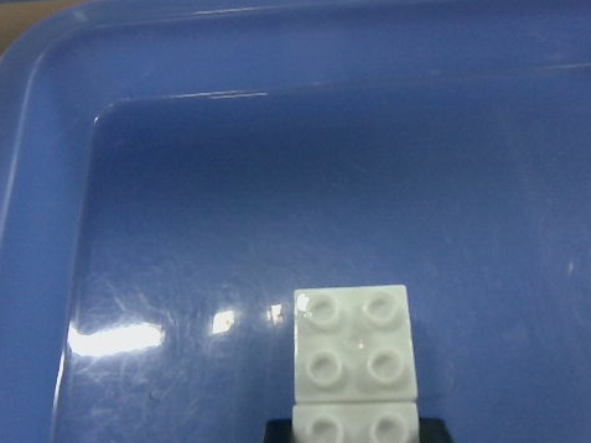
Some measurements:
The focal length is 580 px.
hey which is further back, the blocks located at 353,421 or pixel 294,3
pixel 294,3
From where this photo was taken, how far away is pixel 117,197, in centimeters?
about 21 cm
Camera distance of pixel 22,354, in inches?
about 7 in
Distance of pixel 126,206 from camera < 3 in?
no
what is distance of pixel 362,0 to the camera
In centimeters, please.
about 21 cm
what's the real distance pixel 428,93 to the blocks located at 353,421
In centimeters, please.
about 13 cm
